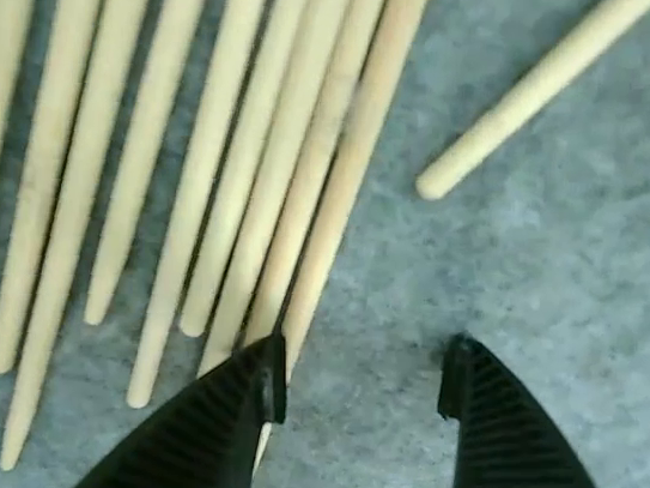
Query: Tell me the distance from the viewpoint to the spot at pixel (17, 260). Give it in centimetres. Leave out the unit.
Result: 11.0
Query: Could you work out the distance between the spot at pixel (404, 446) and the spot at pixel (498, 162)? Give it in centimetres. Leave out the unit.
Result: 7.9
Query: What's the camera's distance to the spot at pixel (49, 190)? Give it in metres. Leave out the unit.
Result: 0.103
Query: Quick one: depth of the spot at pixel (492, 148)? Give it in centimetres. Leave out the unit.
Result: 9.8
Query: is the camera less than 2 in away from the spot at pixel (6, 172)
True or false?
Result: false
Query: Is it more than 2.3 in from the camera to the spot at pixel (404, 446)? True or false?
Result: true
